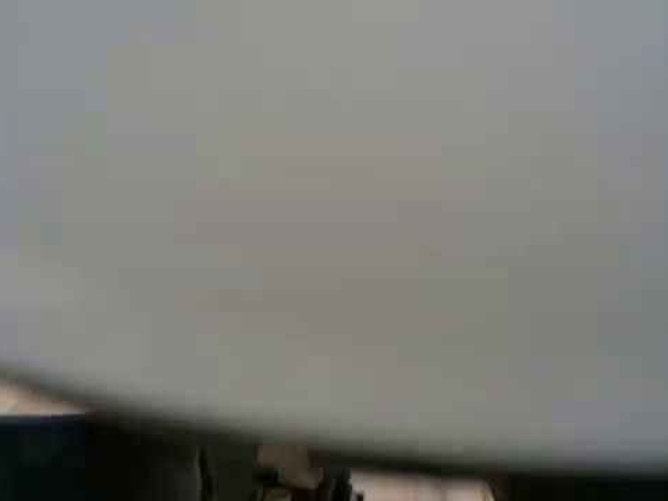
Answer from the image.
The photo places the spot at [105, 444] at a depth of 40mm.
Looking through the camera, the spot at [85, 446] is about 38mm away.
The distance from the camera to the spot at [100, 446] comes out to 41mm.
